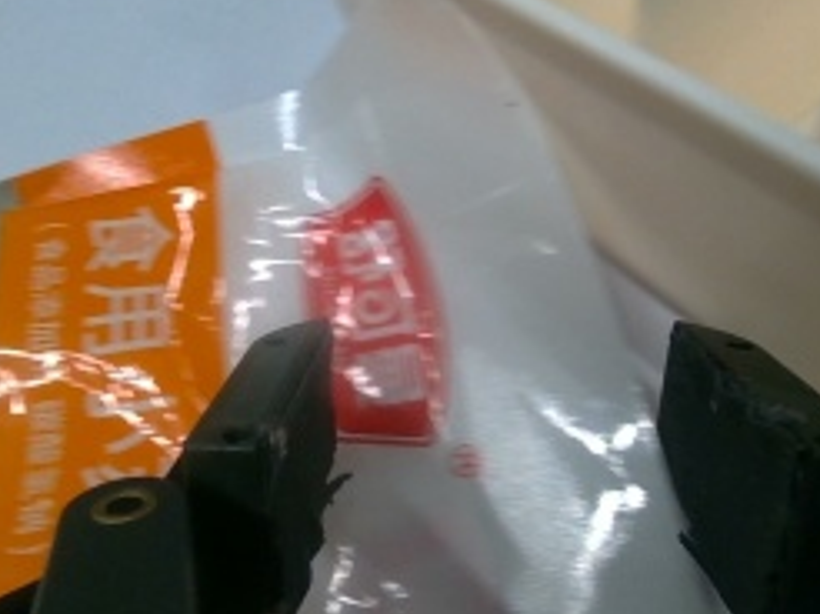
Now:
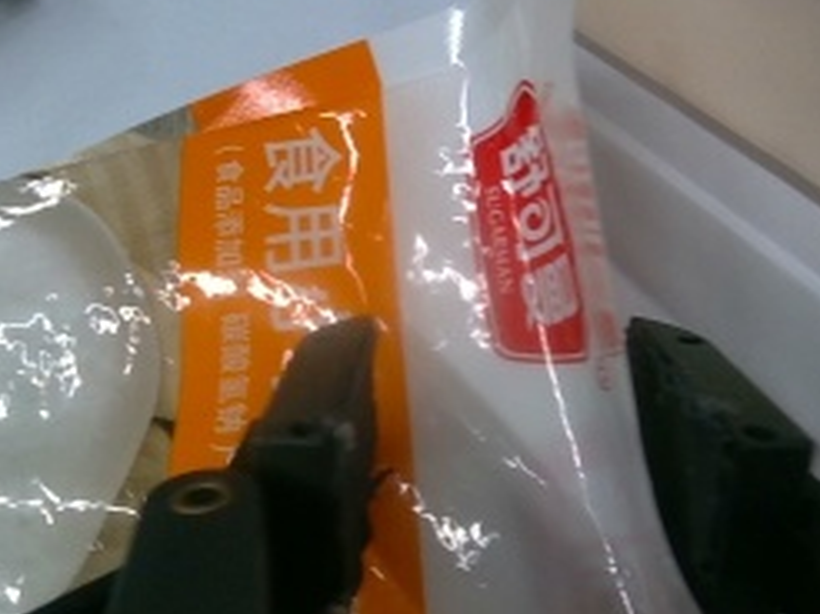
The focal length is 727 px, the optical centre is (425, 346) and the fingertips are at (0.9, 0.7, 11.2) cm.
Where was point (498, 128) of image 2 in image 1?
[338, 214]
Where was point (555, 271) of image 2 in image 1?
[395, 357]
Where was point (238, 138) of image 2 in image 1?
[63, 215]
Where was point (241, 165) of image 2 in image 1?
[64, 242]
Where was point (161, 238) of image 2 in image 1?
out of view
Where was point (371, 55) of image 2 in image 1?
[209, 135]
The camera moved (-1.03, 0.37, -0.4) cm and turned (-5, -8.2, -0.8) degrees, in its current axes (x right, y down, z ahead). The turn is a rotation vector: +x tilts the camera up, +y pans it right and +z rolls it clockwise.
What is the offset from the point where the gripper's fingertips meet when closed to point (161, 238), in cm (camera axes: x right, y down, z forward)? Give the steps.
Match in image 1: out of view, so can't triangulate
Estimated depth: about 12.5 cm
Right of the camera = (x - centre x) * depth / focal length = (161 - 425) * 12.5 / 727 = -4.5 cm
Down from the camera = (y - centre y) * depth / focal length = (238 - 346) * 12.5 / 727 = -1.9 cm
Offset = (right, down, depth) - fingertips = (-4.5, -1.9, 12.5) - (0.9, 0.7, 11.2) = (-5.4, -2.6, 1.3) cm
Would the fingertips close on that exact spot? no
